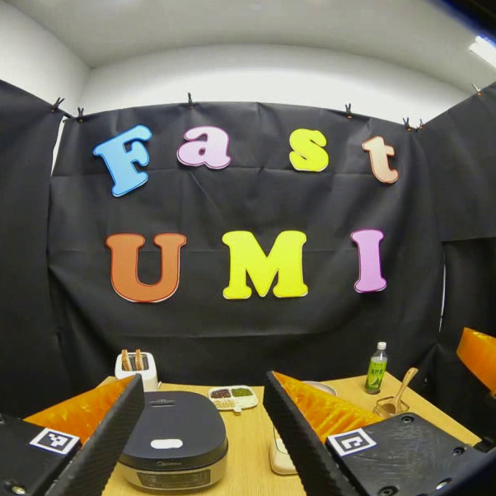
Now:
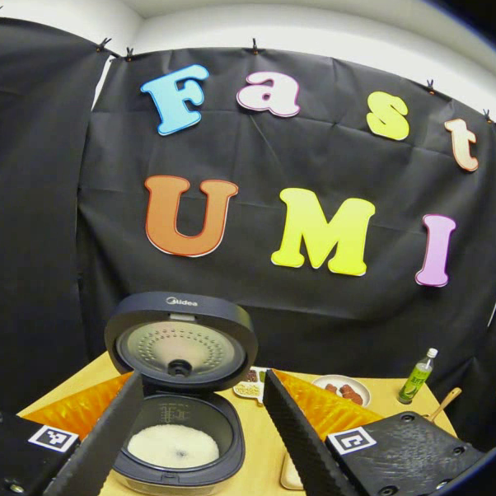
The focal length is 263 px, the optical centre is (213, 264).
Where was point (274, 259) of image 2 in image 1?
[226, 294]
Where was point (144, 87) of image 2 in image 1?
[96, 150]
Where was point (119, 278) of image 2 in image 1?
[93, 326]
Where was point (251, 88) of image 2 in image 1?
[189, 144]
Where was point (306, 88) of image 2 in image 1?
[235, 138]
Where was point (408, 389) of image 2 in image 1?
[371, 380]
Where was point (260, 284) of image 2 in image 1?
[218, 317]
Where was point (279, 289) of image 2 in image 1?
[235, 319]
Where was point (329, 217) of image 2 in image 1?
[267, 252]
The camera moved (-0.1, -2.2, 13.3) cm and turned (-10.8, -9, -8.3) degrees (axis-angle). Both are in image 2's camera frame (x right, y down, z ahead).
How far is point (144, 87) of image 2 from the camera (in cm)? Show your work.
In image 1: (96, 150)
Lens distortion: too large to triangulate
Depth: about 80.2 cm
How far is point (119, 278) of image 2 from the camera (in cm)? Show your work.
In image 1: (93, 326)
Lens distortion: too large to triangulate
Depth: about 93.4 cm
